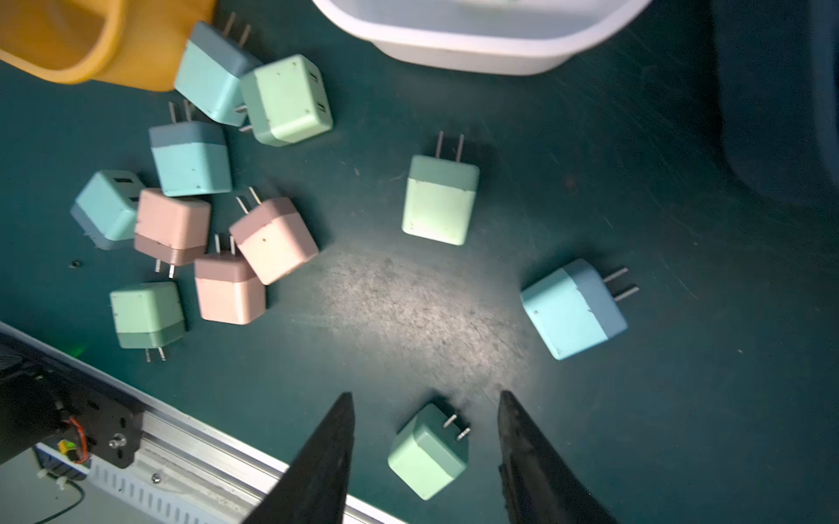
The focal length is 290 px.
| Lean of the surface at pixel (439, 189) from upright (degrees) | 88 degrees |
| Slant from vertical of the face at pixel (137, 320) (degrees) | 87 degrees |
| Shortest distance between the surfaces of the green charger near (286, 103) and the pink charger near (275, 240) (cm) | 3.0 centimeters |
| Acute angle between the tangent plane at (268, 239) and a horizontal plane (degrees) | 5 degrees |
